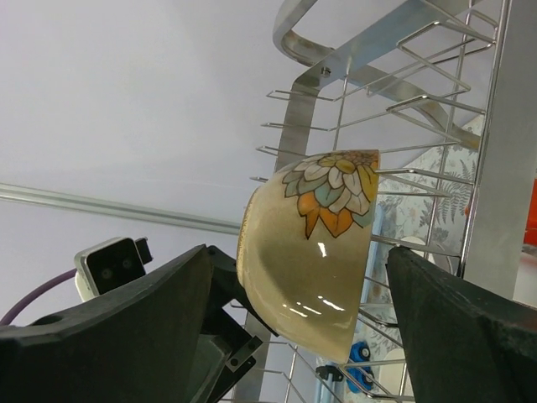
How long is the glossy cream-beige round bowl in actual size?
81 millimeters

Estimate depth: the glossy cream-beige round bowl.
146 millimeters

